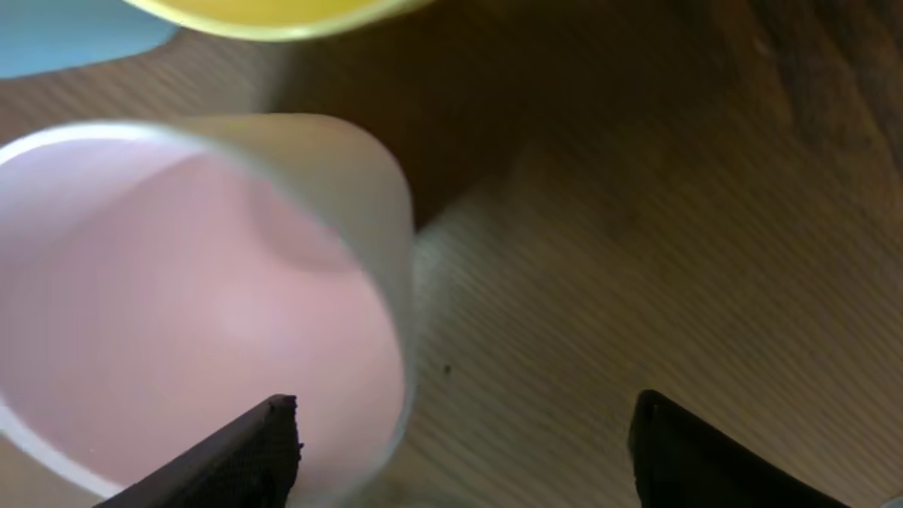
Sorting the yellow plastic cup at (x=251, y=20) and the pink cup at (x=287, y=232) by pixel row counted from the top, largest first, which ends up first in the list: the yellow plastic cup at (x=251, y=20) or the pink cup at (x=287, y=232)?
the pink cup
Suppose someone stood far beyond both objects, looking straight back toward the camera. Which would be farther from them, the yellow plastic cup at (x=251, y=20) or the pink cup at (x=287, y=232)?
the yellow plastic cup
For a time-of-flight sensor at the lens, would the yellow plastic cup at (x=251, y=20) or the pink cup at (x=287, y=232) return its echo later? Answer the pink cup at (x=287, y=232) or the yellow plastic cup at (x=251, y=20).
the pink cup
